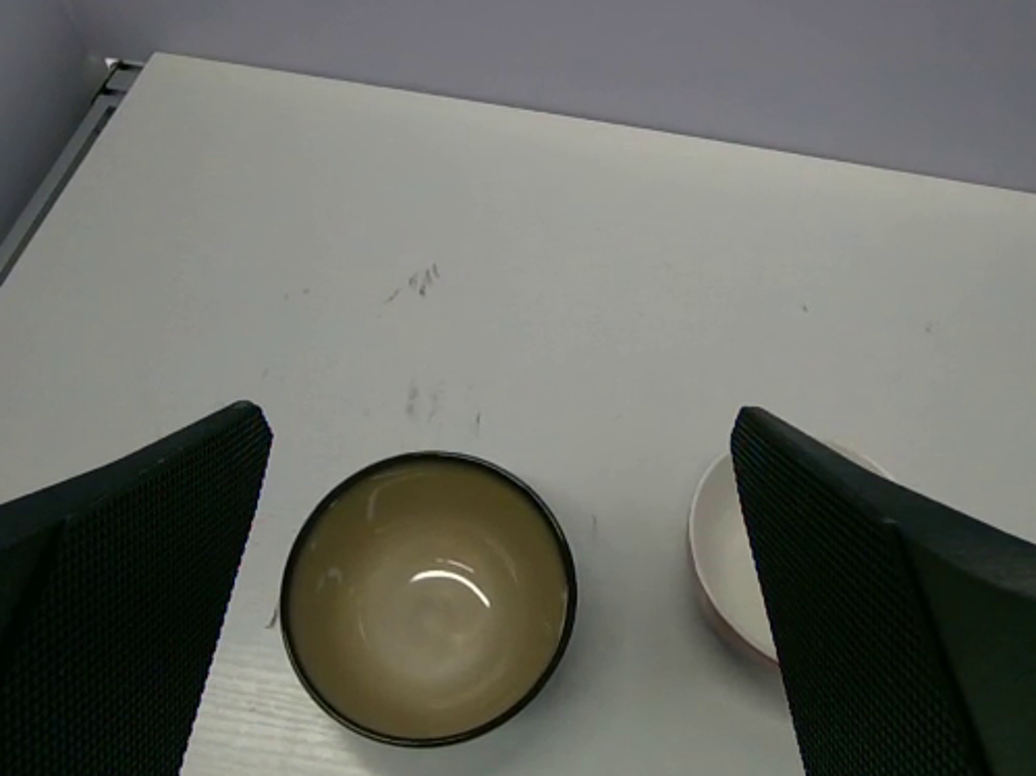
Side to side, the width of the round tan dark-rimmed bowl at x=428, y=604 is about 12.2 cm.
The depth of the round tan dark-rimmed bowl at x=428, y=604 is 38.6 cm.
